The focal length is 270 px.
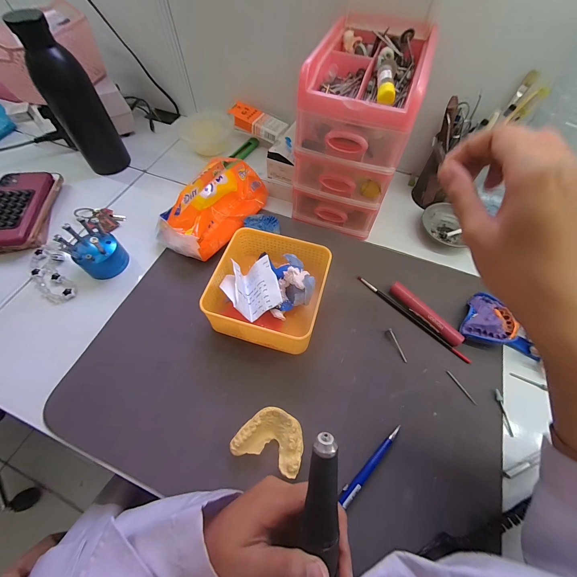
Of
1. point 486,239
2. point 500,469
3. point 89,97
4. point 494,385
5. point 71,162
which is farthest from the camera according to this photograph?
point 71,162

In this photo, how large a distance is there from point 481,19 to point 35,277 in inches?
26.42

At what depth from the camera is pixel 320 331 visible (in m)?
0.349

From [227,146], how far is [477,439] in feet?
1.979

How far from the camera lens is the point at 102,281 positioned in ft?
1.272

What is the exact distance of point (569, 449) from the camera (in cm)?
17.3

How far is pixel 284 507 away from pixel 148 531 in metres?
0.118

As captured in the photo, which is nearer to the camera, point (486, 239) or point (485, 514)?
point (486, 239)

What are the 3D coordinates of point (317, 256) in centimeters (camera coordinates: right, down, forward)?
(3.9, -4.4, 36.3)

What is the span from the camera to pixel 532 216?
151mm

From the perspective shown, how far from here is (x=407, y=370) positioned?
1.077ft

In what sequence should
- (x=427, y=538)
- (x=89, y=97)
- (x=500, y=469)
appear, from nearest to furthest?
1. (x=427, y=538)
2. (x=500, y=469)
3. (x=89, y=97)

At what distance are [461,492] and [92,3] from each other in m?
0.880

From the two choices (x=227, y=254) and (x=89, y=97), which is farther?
(x=89, y=97)

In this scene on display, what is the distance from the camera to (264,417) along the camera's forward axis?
0.929ft

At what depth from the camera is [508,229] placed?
0.529 ft

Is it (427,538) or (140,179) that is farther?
(140,179)

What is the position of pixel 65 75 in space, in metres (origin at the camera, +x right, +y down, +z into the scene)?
(-0.321, -0.307, 0.388)

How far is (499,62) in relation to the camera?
344 mm

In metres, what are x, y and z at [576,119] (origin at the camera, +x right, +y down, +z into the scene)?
(0.325, -0.190, 0.303)

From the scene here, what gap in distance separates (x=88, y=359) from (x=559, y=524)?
459mm

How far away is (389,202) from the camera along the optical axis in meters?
0.455

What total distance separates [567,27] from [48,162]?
829 millimetres
